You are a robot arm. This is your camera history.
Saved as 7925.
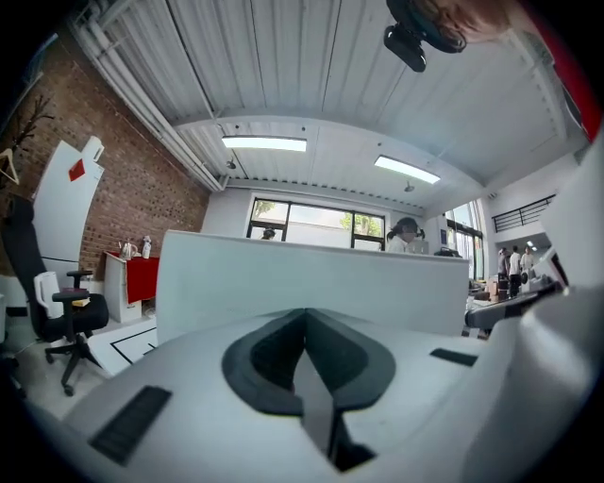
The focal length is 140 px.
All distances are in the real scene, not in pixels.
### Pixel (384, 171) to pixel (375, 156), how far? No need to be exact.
around 47 cm

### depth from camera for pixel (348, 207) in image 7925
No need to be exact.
around 339 cm

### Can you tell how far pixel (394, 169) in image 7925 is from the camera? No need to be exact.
around 173 cm

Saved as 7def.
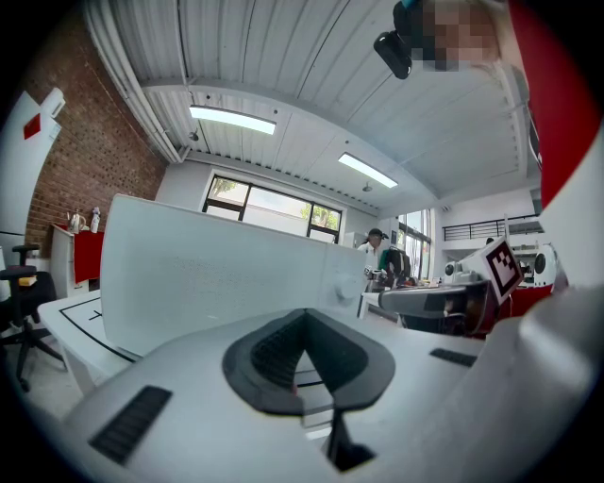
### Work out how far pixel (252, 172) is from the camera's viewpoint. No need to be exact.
around 284 cm

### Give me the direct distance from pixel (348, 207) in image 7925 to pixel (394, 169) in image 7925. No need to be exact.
around 168 cm

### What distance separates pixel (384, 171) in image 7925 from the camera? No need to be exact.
around 231 cm

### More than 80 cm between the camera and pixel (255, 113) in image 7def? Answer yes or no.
yes

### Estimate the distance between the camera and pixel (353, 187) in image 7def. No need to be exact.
around 322 cm

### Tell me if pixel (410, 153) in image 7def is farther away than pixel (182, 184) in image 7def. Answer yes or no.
no

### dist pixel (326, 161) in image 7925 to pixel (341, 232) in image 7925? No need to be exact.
around 171 cm

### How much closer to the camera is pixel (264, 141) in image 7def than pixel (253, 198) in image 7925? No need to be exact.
108 cm

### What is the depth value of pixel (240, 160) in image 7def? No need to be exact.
around 274 cm

